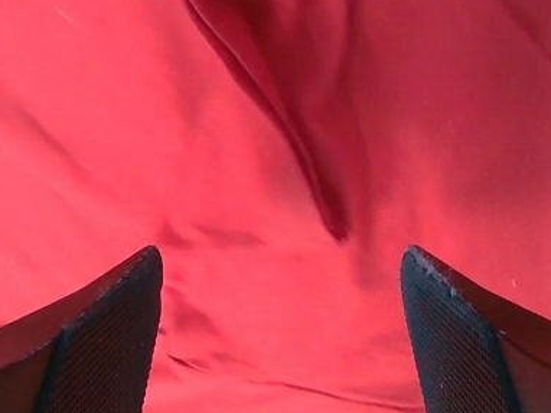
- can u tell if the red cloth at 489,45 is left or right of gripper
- Right, as far as I can tell.
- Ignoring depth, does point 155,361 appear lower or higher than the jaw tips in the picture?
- Point 155,361 is lower in the picture.
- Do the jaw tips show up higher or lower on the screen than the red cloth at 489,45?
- In the image, the jaw tips appear lower than the red cloth at 489,45.
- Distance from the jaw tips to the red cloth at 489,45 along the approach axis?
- 0.042 meters.
